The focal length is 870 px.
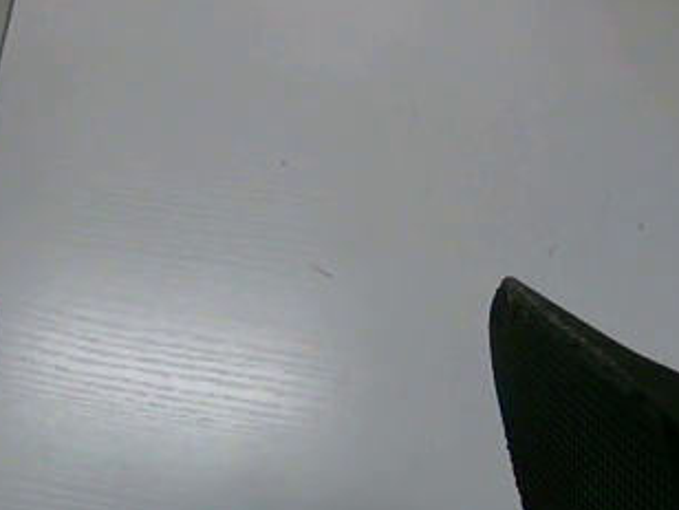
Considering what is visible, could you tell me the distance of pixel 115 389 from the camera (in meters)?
0.396

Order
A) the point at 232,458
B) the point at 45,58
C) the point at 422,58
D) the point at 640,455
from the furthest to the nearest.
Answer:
the point at 422,58
the point at 45,58
the point at 232,458
the point at 640,455

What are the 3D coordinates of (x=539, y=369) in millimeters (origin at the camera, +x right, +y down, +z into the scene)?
(27, 16, 123)

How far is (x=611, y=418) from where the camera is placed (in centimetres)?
9.8

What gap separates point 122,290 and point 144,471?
0.273ft

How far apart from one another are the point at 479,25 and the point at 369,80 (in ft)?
0.229

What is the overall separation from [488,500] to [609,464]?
327mm

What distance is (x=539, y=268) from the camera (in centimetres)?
44.1

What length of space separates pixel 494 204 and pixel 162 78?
0.180 m

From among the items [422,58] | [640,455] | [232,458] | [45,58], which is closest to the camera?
[640,455]

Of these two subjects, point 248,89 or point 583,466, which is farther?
point 248,89

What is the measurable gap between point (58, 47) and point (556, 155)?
26.2 cm

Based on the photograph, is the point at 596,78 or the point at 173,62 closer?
the point at 173,62

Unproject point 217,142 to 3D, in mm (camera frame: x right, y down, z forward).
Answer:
(-62, -57, 429)

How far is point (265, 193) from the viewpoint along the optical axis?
428 millimetres

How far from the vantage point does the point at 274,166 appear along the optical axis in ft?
1.415

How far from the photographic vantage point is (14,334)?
1.294 feet

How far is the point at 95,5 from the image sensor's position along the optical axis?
435 mm

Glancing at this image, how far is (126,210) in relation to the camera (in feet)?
1.362

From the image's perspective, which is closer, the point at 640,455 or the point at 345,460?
the point at 640,455

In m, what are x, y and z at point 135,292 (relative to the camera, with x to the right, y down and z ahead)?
(-0.097, 0.018, 0.407)

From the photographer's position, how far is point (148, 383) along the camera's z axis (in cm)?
39.9

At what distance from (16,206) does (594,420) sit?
0.358 metres
